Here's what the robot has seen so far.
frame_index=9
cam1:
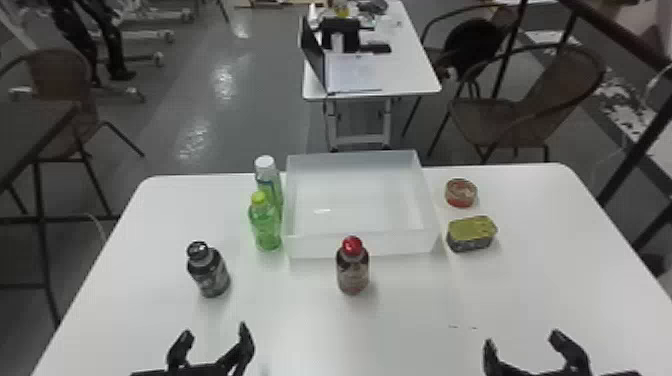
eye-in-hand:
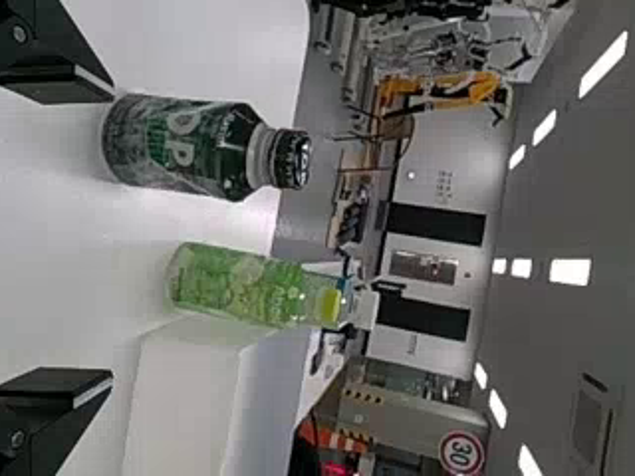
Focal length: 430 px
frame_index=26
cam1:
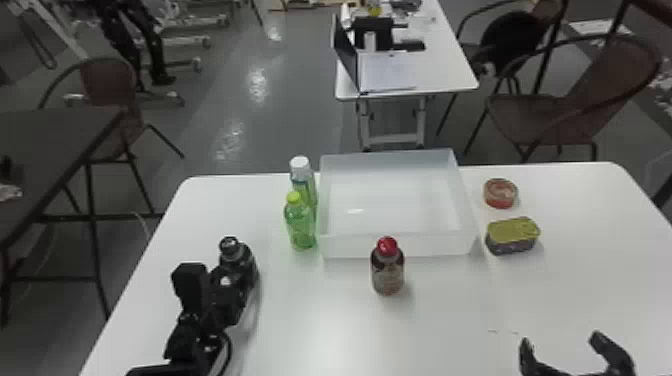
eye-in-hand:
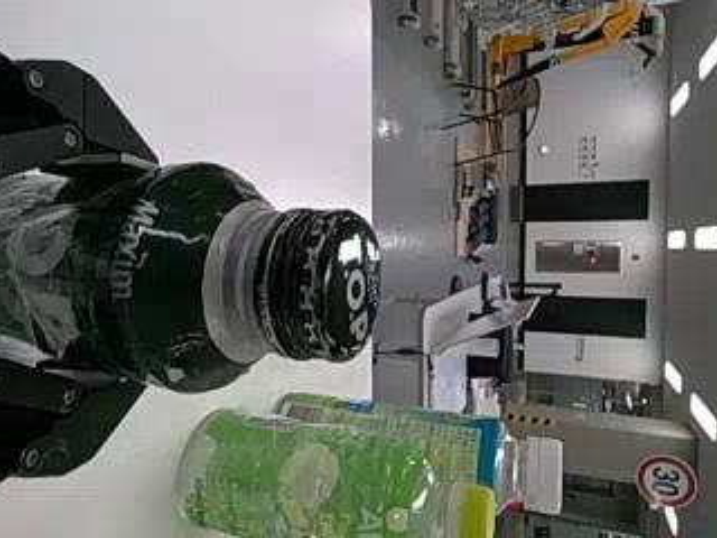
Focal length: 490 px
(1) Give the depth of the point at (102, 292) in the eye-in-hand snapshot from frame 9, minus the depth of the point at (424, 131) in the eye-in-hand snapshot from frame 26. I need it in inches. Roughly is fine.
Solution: -135 inches
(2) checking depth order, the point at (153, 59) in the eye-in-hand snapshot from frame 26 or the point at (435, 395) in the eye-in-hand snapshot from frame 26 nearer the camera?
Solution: the point at (153, 59) in the eye-in-hand snapshot from frame 26
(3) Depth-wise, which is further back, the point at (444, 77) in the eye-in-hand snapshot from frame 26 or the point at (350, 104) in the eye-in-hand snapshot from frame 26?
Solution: the point at (444, 77) in the eye-in-hand snapshot from frame 26
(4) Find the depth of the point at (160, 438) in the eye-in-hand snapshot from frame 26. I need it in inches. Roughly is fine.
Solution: about 9 inches
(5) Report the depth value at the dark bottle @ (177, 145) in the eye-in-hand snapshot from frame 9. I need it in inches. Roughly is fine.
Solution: about 10 inches
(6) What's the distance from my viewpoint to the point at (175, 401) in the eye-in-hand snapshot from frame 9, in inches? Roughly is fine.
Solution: about 14 inches
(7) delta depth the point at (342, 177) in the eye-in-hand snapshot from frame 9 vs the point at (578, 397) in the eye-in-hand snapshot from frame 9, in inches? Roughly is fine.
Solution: about 36 inches
